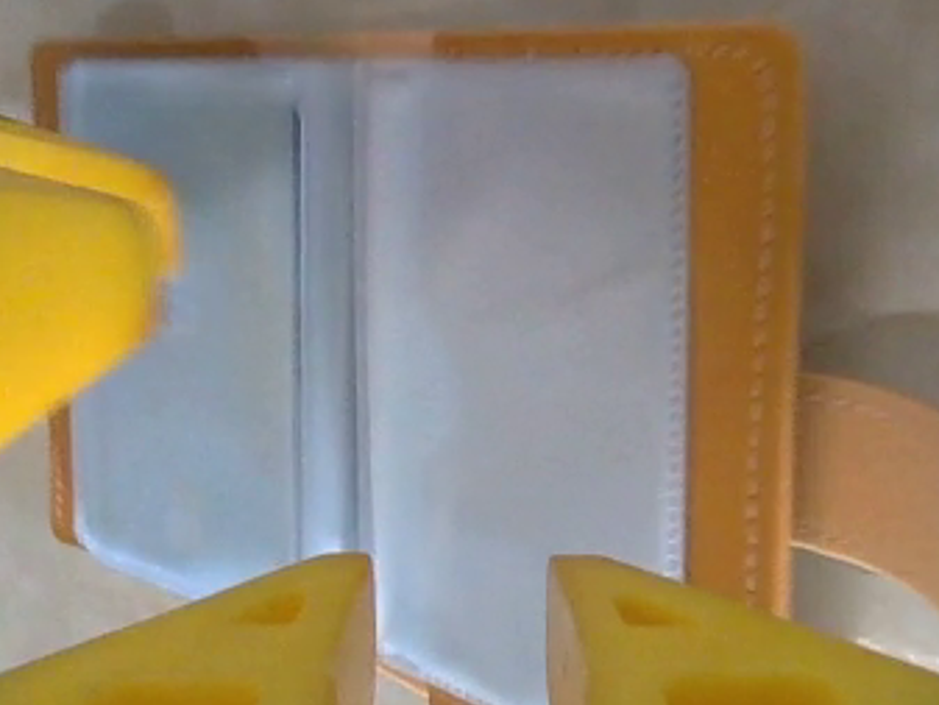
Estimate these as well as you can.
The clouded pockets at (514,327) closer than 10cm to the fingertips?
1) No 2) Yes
2
